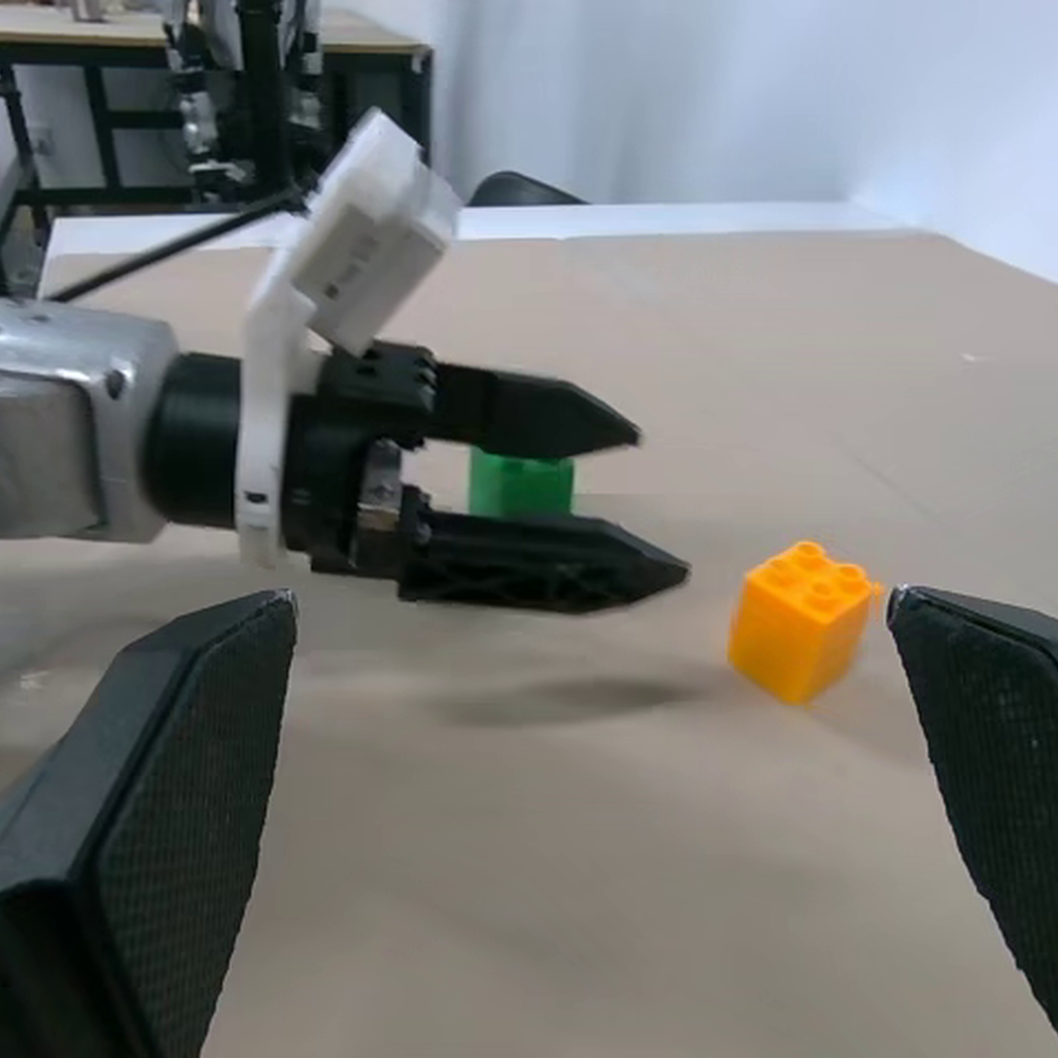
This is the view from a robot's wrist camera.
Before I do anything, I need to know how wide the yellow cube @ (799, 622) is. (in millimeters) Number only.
41

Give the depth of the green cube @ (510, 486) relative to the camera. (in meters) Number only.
0.308

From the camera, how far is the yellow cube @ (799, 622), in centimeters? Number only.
26.5

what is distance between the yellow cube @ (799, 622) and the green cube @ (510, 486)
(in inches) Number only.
4.2

